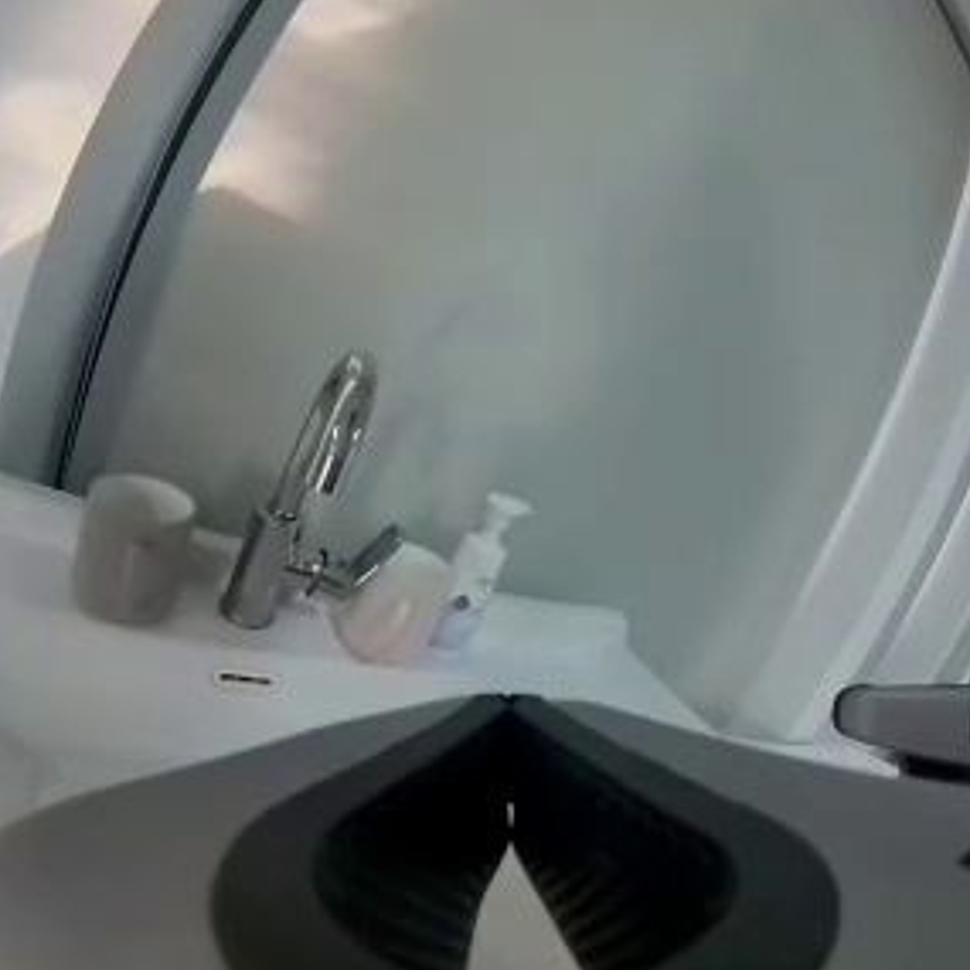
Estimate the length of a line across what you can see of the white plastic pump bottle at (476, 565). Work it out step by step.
Physical size: about 16.5 cm
Edge pixels: (442, 644), (506, 498)
Size in the image = sqrt((506 - 442)^2 + (644 - 498)^2) = 159 px
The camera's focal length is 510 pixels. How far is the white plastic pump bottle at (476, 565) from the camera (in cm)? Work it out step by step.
Distance = focal length * physical size / size in the image = 510 * 16.5 / 159 = 52.9 cm
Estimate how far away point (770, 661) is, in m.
1.243
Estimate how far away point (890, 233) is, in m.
0.957
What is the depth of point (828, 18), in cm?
71.8
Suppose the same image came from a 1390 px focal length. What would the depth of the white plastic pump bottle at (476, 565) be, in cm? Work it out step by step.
Distance = focal length * physical size / size in the image = 1390 * 16.5 / 159 = 144.2 cm
